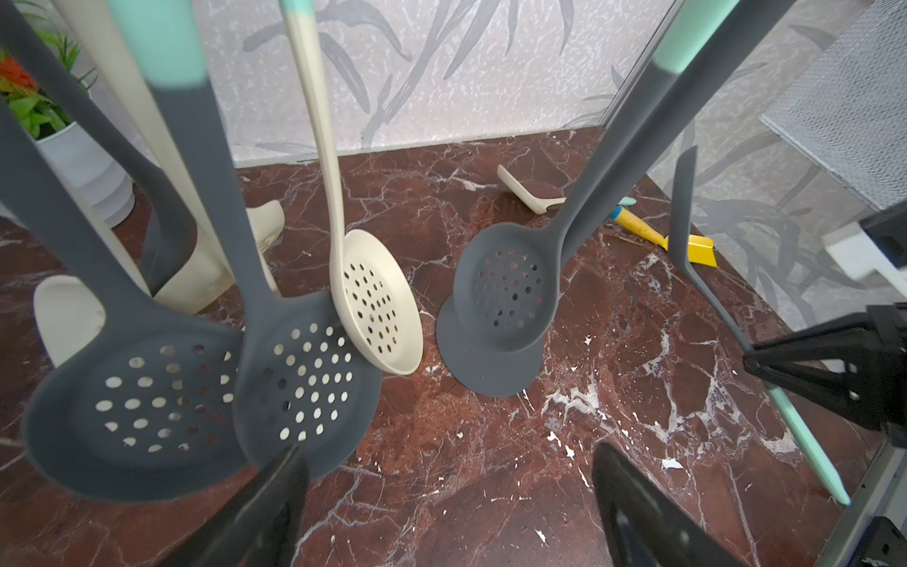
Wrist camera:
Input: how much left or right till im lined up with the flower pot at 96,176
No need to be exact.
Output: Best guess: 34 centimetres left.
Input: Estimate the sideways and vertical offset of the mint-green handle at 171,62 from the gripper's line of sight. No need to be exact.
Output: 6 centimetres left and 10 centimetres up should do it.
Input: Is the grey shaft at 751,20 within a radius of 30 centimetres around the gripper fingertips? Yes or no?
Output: Yes.
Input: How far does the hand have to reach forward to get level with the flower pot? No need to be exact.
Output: About 25 centimetres.
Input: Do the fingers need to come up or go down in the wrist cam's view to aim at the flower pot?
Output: Up in the wrist-cam view.
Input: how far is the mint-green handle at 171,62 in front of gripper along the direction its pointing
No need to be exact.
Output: About 2 centimetres, forward only.
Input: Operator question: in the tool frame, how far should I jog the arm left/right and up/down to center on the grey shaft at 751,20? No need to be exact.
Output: To line the gripper up with the grey shaft at 751,20 in its own frame, it should move 13 centimetres right and 12 centimetres up.
